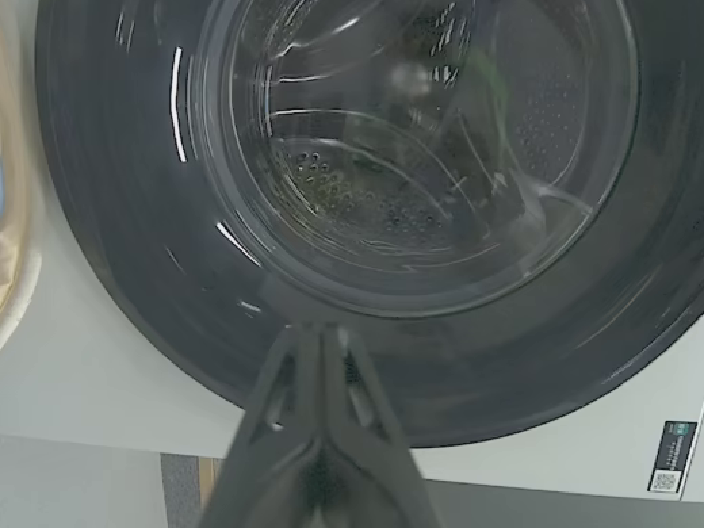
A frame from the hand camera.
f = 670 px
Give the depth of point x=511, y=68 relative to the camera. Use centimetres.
Approximately 45 cm
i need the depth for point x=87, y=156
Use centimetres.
Approximately 46 cm
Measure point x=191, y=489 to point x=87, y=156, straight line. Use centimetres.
Approximately 116 cm
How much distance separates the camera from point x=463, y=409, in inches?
Approximately 19 in
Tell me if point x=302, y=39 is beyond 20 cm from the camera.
Yep
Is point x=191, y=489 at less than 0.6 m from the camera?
Nope
